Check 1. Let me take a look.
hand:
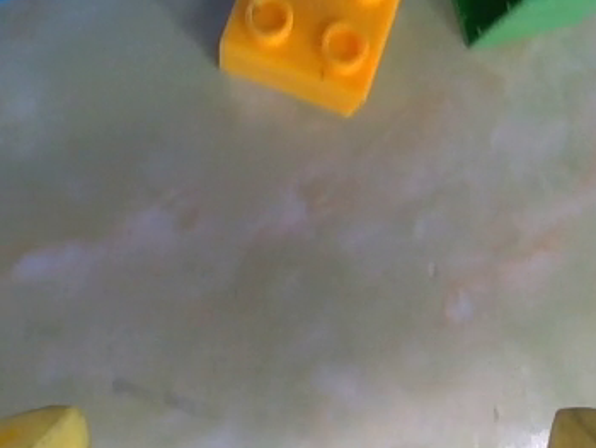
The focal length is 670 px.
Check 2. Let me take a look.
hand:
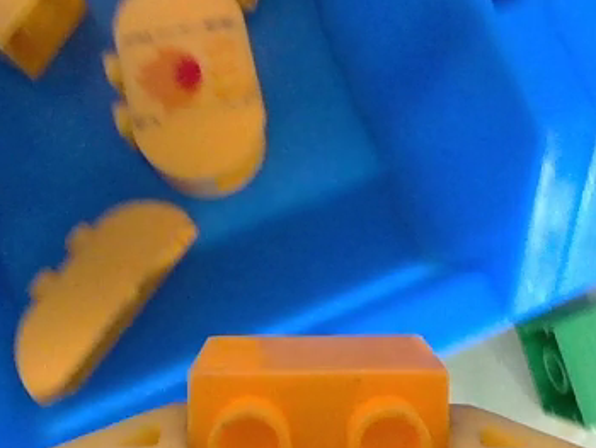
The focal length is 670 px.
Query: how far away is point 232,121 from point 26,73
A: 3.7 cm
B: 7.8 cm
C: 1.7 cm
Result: B
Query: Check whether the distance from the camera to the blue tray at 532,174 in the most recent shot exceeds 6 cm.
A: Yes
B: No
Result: A
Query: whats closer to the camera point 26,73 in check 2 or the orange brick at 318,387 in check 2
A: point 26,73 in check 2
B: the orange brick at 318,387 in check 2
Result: B
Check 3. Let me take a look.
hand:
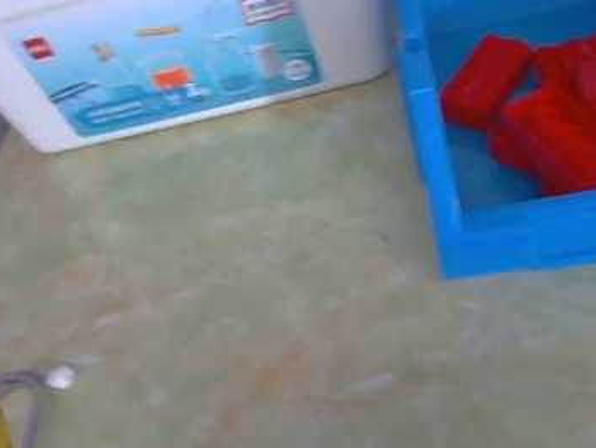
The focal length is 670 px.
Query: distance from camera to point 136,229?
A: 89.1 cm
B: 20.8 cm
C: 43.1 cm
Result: C
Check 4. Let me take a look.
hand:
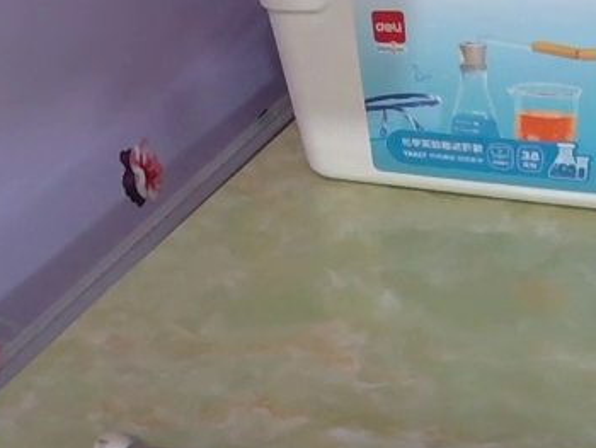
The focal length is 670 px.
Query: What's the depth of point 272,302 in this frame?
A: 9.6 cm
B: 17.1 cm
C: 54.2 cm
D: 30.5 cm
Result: D
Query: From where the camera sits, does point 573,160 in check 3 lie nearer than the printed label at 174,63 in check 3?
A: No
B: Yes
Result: B
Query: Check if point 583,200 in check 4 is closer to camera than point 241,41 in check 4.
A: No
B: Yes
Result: B
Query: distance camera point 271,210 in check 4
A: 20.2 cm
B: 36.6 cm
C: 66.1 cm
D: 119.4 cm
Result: B
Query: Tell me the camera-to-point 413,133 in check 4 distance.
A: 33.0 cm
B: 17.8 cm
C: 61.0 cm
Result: A
